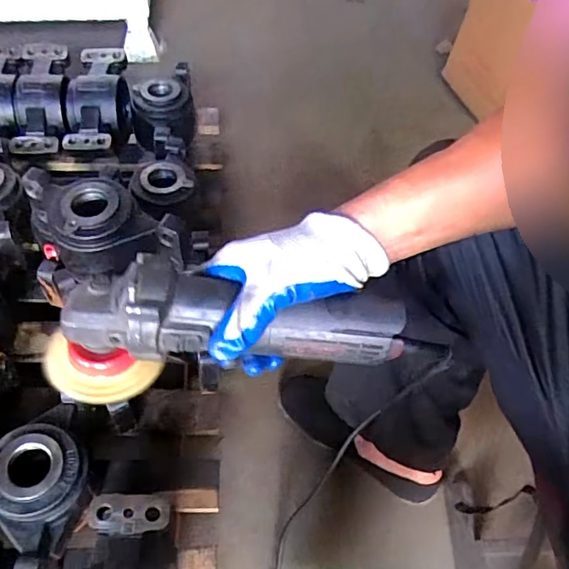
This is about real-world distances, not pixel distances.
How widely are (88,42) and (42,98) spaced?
491 millimetres

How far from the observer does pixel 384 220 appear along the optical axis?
1.318ft

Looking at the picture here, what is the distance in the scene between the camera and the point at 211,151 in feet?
3.358

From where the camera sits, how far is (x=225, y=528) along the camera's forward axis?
69.0cm

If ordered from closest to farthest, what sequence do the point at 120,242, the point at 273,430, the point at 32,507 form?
the point at 32,507, the point at 120,242, the point at 273,430

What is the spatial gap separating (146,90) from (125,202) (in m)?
0.393

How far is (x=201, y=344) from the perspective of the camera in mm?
400

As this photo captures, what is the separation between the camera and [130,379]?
43.0cm

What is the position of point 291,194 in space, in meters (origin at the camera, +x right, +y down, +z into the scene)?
(0.011, -0.189, 1.138)

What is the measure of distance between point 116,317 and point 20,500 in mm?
263

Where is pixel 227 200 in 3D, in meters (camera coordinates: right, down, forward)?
(-0.115, -0.162, 1.023)

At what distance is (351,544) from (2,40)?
133.9 centimetres

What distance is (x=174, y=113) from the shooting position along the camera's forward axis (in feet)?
3.109

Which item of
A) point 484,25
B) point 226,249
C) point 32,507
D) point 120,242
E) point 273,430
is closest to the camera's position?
point 226,249

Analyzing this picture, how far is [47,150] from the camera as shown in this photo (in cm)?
89.1

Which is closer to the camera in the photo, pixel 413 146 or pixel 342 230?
pixel 342 230

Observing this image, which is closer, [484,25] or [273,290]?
[273,290]

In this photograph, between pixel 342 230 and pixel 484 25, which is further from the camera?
pixel 484 25

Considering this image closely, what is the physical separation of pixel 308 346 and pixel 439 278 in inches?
6.75

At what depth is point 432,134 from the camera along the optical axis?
1350mm

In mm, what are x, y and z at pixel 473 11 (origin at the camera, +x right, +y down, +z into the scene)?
(406, -594, 1255)

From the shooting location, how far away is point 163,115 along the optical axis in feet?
3.080

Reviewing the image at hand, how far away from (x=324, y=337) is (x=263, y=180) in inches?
32.25
